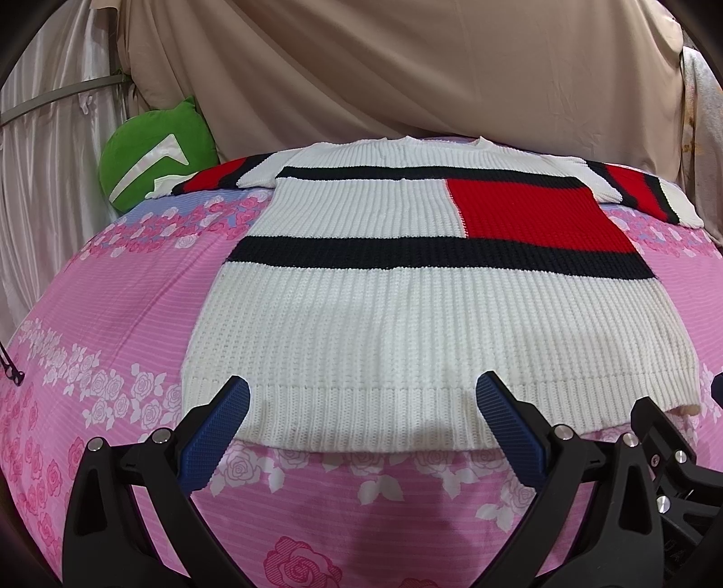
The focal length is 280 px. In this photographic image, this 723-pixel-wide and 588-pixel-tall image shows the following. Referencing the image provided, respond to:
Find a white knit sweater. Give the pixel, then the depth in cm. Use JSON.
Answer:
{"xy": [406, 325], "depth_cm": 16.7}

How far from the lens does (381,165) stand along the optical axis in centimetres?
35.3

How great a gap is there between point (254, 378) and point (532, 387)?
15.6 centimetres

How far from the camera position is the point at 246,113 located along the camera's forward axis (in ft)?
1.617

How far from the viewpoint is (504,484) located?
0.094m

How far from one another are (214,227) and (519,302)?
0.342 meters

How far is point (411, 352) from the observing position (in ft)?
0.503

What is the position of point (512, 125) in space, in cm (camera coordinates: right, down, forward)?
(28.6, -32.2, 39.5)

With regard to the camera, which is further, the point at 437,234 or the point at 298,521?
the point at 437,234

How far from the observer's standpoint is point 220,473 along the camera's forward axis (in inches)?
4.29

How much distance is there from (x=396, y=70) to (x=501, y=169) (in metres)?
0.263

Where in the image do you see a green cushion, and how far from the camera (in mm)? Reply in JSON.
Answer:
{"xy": [150, 154], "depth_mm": 461}

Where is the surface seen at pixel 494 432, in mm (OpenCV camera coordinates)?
(50, 51, 86)

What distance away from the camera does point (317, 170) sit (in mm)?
357

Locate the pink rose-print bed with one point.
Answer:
[113,307]

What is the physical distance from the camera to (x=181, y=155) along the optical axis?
53.6 centimetres

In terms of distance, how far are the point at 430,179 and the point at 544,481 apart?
332 millimetres

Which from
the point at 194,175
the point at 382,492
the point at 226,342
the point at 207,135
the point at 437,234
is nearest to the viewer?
the point at 382,492

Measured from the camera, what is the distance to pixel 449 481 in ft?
0.333

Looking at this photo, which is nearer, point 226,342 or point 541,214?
point 226,342
